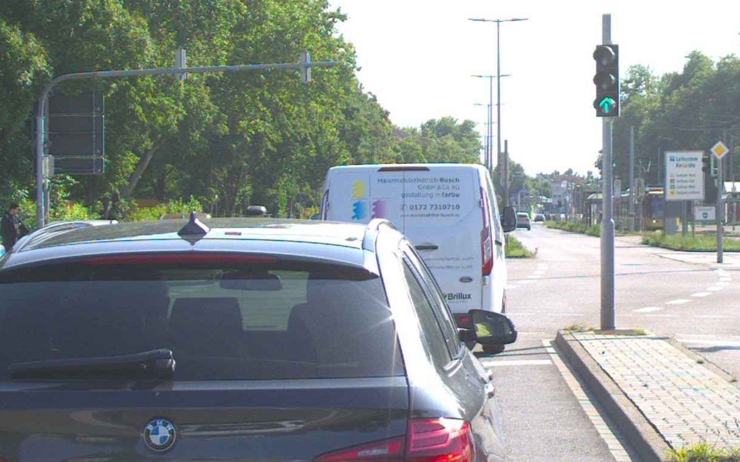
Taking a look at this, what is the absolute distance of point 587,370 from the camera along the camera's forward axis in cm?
1901

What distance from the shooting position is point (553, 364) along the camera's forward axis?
776 inches

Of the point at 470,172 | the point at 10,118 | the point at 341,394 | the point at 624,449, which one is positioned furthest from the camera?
the point at 10,118

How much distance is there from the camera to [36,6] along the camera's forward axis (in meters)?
57.6

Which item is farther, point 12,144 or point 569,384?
point 12,144

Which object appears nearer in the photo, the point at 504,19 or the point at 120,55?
the point at 120,55

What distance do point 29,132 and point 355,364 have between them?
209 feet

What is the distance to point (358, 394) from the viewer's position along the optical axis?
17.4 feet

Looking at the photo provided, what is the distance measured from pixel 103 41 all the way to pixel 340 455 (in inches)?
2170

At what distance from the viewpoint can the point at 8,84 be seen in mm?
55687

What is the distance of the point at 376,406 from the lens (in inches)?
209

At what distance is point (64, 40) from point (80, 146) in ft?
14.1

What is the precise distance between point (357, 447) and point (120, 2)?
5604 cm

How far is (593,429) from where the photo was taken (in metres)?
14.0

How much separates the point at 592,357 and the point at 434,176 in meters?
2.42

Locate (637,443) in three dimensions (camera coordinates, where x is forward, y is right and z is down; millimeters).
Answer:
(13223, 1723, 1354)

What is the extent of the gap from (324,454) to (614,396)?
11.3m

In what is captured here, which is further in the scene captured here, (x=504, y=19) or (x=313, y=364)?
(x=504, y=19)

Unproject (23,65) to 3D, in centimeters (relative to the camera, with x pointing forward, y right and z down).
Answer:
(5623, -935, -444)

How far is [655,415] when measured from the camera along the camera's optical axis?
13.8m

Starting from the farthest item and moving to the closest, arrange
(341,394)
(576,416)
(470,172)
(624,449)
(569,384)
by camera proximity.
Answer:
(470,172) → (569,384) → (576,416) → (624,449) → (341,394)

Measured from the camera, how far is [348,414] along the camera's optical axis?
5272 millimetres

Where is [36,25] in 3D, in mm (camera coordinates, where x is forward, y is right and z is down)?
(56473, -9054, -5546)
